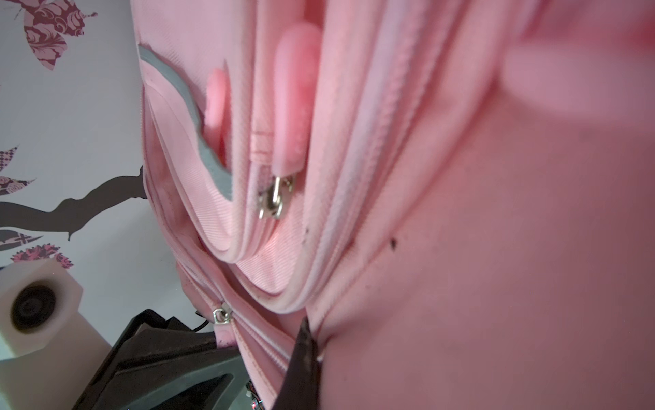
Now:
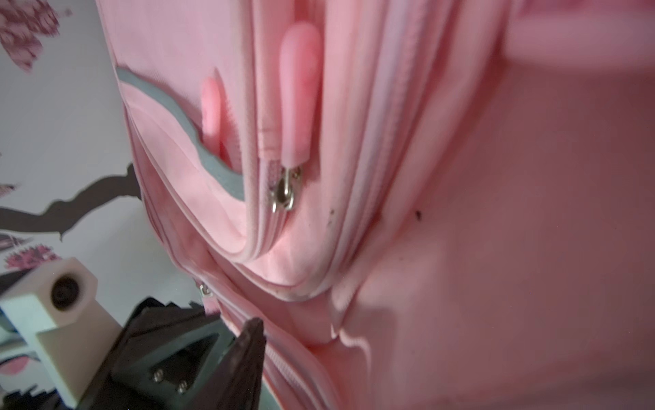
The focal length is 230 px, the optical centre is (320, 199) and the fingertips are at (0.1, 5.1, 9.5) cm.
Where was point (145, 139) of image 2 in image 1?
[157, 118]
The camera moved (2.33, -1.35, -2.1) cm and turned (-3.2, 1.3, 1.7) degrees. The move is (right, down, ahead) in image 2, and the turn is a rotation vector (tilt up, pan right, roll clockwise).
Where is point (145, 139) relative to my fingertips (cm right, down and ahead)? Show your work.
Same point in image 1: (157, 118)
Lens distortion: small
With the camera's turn undone = (157, 118) rotated by (3.2, -1.3, -1.7) degrees = (143, 107)
Disparity in y = 107 − 139 = -32 px
Pixels from centre = 107 − 199 = -92 px
Depth = (focal length × move down − pixels from centre × move ahead) ÷ disparity = (230 × (-1.35) − (-92) × (-2.1)) ÷ (-32) = (-310.5 − 193.2) ÷ (-32) = -503.7 ÷ (-32) = 15.7 cm
Right of the camera ≈ -12.0 cm
Down from the camera ≈ -3.8 cm
From the fingertips = (right, down, depth) − fingertips = (-12.0, -3.8, 15.7) − (0.1, 5.1, 9.5) = (-12.1, -8.9, 6.2) cm
Between the fingers? no
